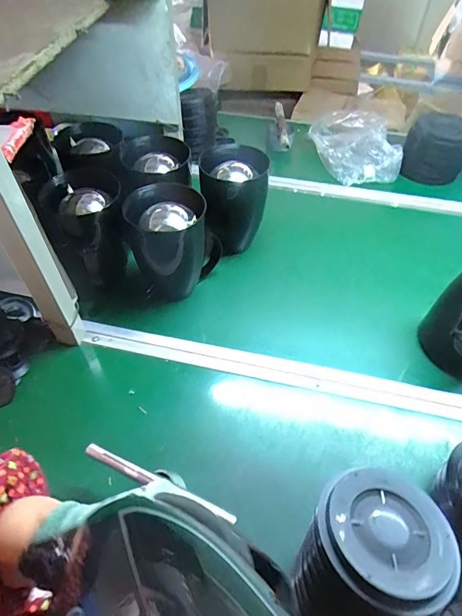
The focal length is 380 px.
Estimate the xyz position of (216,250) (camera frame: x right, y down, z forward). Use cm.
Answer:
(-3.0, -11.6, 77.9)

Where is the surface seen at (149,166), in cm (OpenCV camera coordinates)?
(-15.3, -26.5, 71.8)

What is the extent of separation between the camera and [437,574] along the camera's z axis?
1.041ft

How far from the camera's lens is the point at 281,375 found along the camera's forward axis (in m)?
0.625

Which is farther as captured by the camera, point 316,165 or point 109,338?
point 316,165

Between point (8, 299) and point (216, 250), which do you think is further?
point (216, 250)

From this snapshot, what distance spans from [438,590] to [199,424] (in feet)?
1.135

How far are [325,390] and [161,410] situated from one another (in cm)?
26.1

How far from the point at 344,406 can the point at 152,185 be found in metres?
0.485

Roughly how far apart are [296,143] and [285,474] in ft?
2.961

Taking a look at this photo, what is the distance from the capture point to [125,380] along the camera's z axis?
0.612 meters

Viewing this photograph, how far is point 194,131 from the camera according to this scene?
0.976 m

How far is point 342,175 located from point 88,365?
2.508 ft

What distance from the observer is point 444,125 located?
94.7 centimetres

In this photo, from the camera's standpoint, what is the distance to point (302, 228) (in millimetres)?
908

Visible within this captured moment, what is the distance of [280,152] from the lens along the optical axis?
41.33 inches

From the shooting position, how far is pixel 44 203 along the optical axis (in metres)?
0.609

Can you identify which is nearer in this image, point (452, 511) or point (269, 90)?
point (452, 511)

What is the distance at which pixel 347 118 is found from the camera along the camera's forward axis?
3.593 ft

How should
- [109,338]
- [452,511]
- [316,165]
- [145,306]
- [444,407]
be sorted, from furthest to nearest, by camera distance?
[316,165] → [145,306] → [109,338] → [444,407] → [452,511]

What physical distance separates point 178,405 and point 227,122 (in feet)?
2.896

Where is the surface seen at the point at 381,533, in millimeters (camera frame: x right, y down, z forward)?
(136, 204, 345)

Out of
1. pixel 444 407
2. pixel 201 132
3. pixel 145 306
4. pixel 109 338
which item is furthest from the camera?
pixel 201 132
